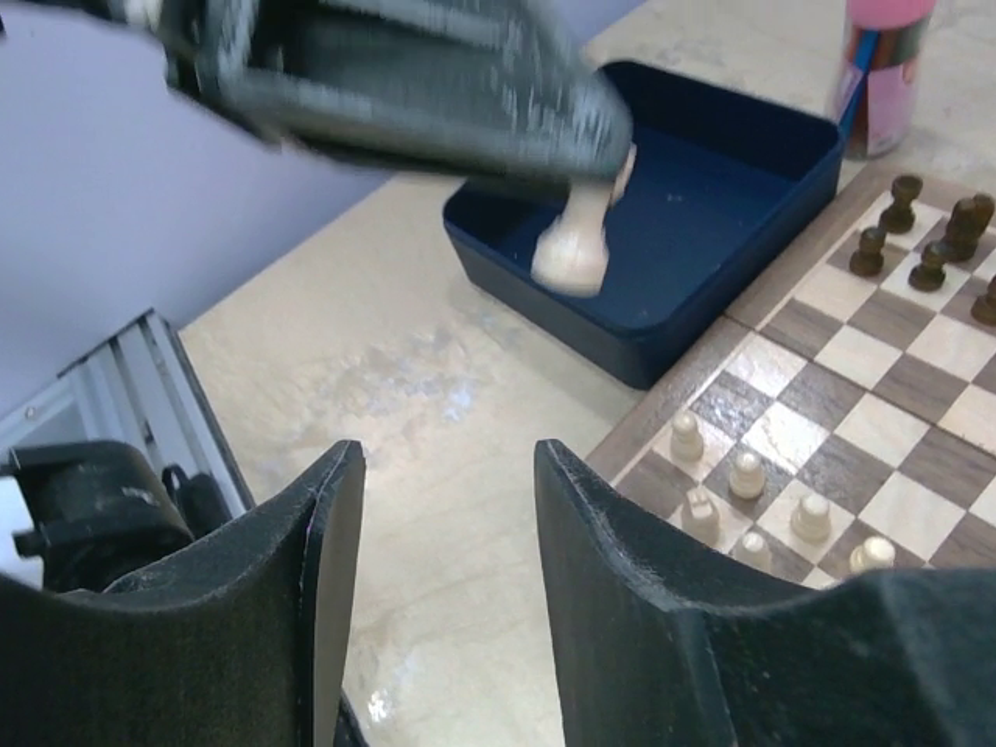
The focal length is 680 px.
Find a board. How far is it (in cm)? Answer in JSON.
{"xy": [906, 411], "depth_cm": 31.5}
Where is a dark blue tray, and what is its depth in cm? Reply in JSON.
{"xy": [736, 162], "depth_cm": 46.0}
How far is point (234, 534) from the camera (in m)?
0.092
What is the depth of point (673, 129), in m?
0.486
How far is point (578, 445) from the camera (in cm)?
38.9
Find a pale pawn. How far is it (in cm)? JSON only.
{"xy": [687, 439], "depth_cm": 33.5}
